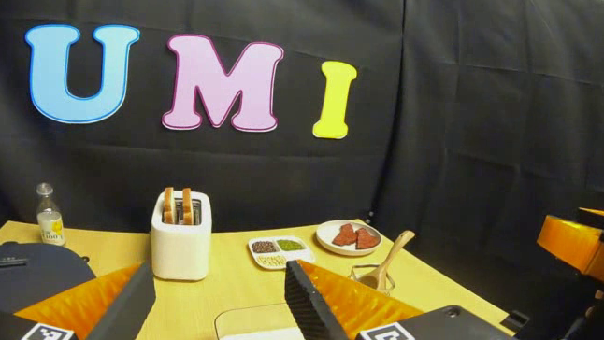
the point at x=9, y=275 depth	0.215 m
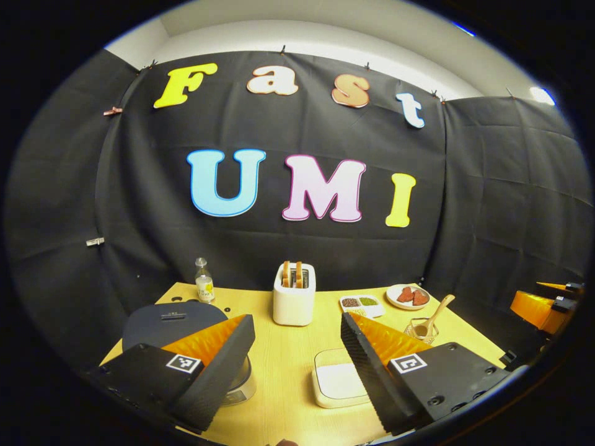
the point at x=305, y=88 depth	0.751 m
